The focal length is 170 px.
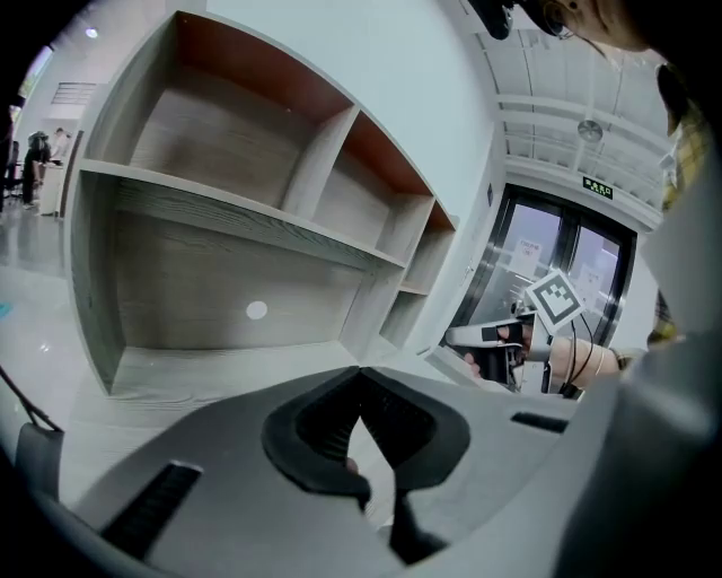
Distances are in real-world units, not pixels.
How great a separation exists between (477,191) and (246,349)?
60.35 inches

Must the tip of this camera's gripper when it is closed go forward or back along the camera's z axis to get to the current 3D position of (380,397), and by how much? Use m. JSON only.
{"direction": "back", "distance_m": 0.028}

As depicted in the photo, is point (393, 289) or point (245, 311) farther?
point (393, 289)

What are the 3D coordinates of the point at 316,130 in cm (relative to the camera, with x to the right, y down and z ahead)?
(-8.9, -31.9, 26.8)

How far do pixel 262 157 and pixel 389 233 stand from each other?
38.3 centimetres

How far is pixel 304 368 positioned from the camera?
41.2 cm

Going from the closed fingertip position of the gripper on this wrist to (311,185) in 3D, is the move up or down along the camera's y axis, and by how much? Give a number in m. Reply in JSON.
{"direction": "up", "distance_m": 0.203}

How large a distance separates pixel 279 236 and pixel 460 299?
2.080 meters

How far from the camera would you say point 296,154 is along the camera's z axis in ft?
0.934

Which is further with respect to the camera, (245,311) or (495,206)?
(495,206)

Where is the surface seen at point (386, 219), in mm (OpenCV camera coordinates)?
(83, -214, 517)

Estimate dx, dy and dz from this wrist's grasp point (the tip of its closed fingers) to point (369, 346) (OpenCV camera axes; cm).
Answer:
(2.1, 13.3, 40.5)

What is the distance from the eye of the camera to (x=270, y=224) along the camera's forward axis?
0.297 meters

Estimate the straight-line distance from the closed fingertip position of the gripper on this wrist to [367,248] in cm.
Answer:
25.9

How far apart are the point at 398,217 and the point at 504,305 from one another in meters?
2.160

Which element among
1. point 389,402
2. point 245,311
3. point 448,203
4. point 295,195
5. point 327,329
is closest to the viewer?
point 389,402

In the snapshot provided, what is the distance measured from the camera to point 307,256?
401mm

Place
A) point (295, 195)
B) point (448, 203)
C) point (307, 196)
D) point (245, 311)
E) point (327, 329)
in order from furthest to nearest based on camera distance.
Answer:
1. point (448, 203)
2. point (327, 329)
3. point (245, 311)
4. point (295, 195)
5. point (307, 196)

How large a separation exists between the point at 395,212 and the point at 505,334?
0.443 m

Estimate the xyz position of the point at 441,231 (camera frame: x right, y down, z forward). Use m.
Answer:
(0.332, -0.224, 0.638)

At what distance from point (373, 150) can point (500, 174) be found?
6.928 ft

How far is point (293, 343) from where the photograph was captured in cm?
48.4

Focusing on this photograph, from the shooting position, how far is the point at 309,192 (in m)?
0.227

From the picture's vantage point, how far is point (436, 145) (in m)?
0.523

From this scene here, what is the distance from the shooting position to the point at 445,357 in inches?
77.67

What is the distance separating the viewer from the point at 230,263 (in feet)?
0.959
